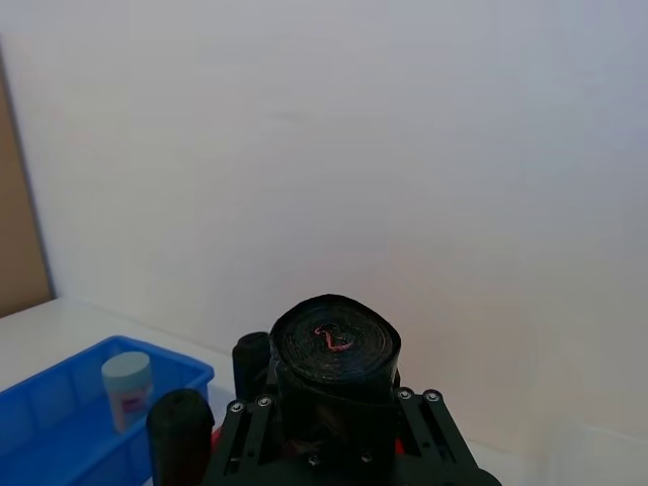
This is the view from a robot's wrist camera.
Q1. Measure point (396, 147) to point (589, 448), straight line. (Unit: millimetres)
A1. 301 millimetres

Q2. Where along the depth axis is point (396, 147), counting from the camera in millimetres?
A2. 402 millimetres

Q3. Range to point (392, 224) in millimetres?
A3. 425 millimetres

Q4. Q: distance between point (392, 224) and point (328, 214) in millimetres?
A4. 77 millimetres

